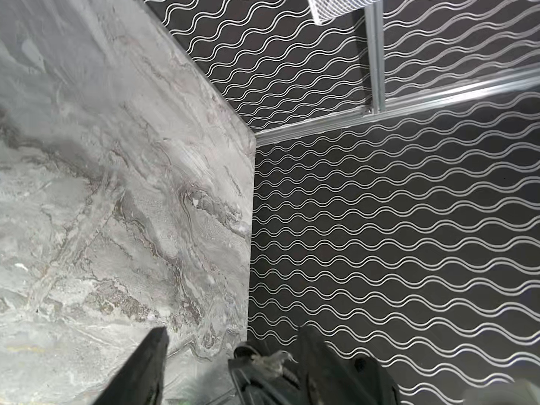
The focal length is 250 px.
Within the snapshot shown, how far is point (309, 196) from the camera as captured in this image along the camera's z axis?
819mm

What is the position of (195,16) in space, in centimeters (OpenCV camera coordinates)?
(-16.5, -38.0, 51.4)

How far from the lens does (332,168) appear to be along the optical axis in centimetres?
81.5

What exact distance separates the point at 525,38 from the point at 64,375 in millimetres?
1003

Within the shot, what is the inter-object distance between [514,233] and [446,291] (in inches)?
6.67

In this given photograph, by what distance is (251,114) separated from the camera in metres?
0.824

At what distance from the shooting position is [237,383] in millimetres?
132

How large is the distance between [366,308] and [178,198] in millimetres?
518

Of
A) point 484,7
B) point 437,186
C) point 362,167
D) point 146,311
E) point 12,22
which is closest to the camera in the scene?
point 12,22

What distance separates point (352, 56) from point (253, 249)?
1.924 ft

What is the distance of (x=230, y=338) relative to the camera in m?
0.649

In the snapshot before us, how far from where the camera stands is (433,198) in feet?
2.229

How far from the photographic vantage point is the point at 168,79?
498mm

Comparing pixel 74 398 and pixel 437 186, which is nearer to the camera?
pixel 74 398

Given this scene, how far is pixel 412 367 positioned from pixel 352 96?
644 mm

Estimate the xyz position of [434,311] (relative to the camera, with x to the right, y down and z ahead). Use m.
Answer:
(0.349, 0.220, 0.612)

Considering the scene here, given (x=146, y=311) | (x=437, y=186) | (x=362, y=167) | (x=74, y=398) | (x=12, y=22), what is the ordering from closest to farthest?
(x=12, y=22), (x=74, y=398), (x=146, y=311), (x=437, y=186), (x=362, y=167)

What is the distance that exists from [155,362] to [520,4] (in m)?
0.791

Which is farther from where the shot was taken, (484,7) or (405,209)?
(405,209)

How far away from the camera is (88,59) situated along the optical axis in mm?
336

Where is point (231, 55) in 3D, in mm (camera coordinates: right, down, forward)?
(-100, -349, 612)

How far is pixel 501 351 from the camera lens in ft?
1.821

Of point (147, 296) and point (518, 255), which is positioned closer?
point (147, 296)
